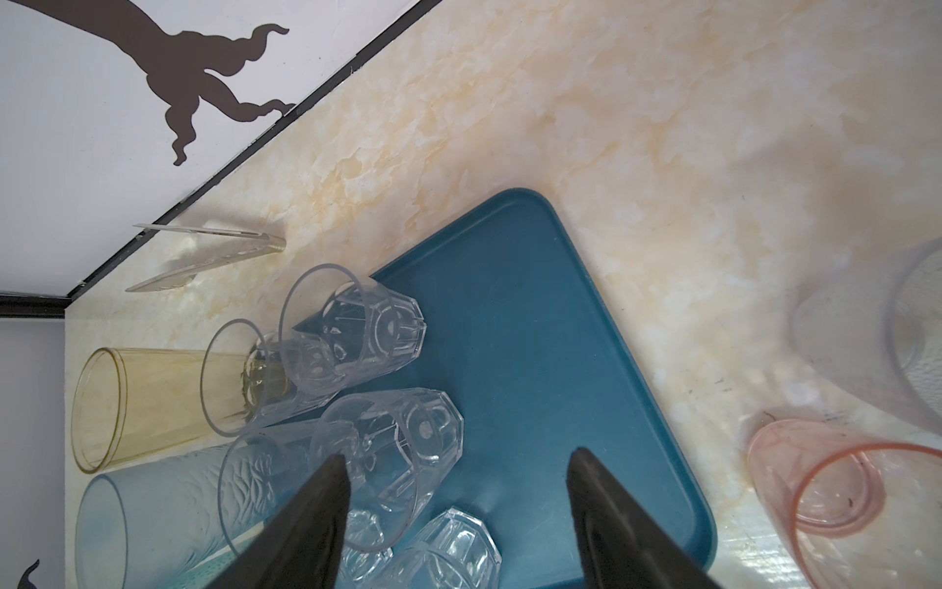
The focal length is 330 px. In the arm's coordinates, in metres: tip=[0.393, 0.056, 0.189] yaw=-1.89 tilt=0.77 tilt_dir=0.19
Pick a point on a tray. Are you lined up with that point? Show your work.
Tray: at (535, 357)
Going straight down, the gripper lands at: (552, 393)
Gap right in the image ≈ -0.011 m
Gap up in the image ≈ 0.025 m
Image right, in the arm's axes = (cos(yaw), sin(yaw)) = (cos(-1.89), sin(-1.89)) = (-0.314, -0.949)
Image up, in the arm's axes = (-sin(yaw), cos(yaw)) = (0.949, -0.314)
Move = gap right · image right + gap up · image up = -0.011 · (-0.314, -0.949) + 0.025 · (0.949, -0.314) = (0.027, 0.003) m
New position = tip + move = (0.393, 0.056) + (0.027, 0.003) = (0.420, 0.059) m
Length of the move = √(0.027² + 0.003²) = 0.027 m
Lined up (within 0.02 m)? 0.027 ≥ 0.02, so no
